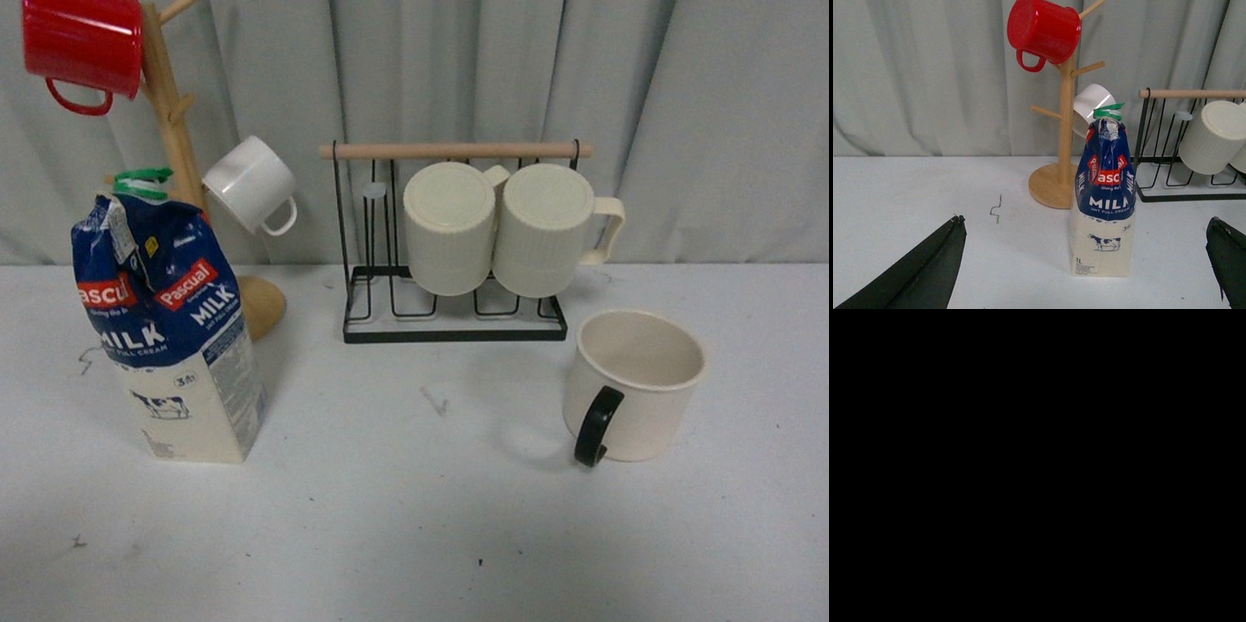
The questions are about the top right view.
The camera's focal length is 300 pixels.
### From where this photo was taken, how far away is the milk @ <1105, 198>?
30.1cm

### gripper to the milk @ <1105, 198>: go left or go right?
right

